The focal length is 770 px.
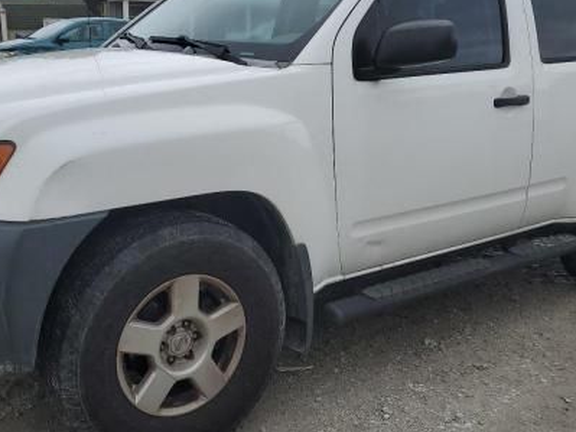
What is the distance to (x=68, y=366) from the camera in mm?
2359

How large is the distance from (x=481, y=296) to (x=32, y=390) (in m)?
2.48

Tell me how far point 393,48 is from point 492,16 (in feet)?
2.85

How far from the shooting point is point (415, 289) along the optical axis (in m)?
3.20

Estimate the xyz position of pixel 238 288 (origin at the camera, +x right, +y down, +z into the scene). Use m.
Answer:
(-0.17, 0.25, 2.62)

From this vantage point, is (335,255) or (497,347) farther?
(497,347)

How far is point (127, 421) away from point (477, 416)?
1.39 metres

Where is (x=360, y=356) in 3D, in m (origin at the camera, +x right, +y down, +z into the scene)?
(0.33, 0.65, 3.59)

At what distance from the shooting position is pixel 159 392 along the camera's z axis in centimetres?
253

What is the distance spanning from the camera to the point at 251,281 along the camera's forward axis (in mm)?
2643

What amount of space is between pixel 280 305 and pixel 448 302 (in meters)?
1.76

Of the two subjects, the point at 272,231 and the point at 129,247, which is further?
the point at 272,231

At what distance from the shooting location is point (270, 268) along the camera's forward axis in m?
2.71

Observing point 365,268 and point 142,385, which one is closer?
point 142,385

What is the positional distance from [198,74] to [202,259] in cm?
65

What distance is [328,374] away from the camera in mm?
3393

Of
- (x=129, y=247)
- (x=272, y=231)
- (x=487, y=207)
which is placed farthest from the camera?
(x=487, y=207)

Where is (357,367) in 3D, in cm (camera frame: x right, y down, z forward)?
(31, 68, 347)

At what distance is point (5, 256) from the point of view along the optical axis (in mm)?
2149

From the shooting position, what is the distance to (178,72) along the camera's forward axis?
8.68ft

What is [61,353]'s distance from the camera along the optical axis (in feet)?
7.76

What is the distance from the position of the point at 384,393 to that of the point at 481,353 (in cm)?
66

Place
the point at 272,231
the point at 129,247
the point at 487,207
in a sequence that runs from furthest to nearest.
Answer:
the point at 487,207, the point at 272,231, the point at 129,247
